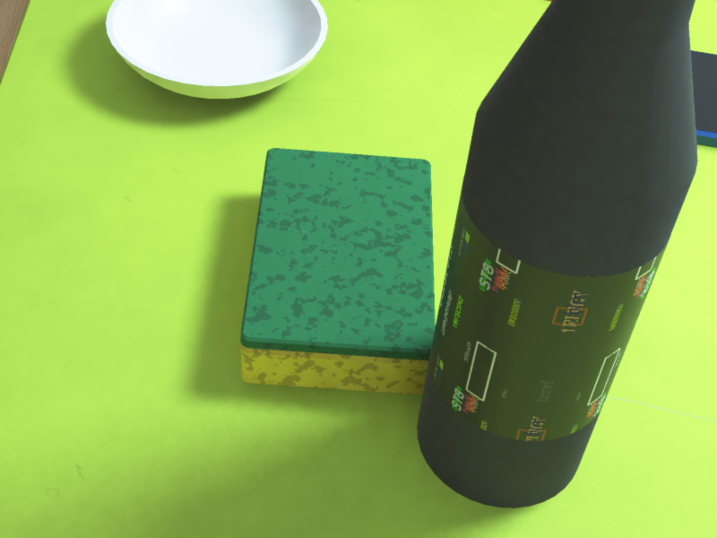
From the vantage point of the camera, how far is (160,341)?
15.66 inches

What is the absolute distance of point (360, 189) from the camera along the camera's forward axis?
1.398 feet

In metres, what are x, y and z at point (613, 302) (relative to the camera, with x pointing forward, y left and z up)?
(0.286, -0.070, -0.009)

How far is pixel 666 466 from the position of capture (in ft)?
1.228

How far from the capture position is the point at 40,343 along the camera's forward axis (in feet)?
1.288

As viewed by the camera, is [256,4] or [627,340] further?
[256,4]

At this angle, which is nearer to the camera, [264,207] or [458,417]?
[458,417]

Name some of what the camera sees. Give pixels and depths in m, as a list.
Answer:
- sponge (341, 273): 0.392 m

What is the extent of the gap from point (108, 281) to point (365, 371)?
115mm

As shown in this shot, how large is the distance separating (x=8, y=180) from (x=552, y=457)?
0.264m

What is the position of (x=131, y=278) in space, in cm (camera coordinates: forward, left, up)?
(41.9, 9.1, -0.4)

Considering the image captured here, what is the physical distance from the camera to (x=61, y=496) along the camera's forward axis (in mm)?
348

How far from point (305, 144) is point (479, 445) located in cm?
19.9

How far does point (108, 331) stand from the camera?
1.310 ft

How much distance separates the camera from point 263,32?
1.768ft

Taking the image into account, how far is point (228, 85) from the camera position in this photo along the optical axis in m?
0.471

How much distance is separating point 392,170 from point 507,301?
15.7 centimetres

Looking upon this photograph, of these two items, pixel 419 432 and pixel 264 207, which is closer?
pixel 419 432
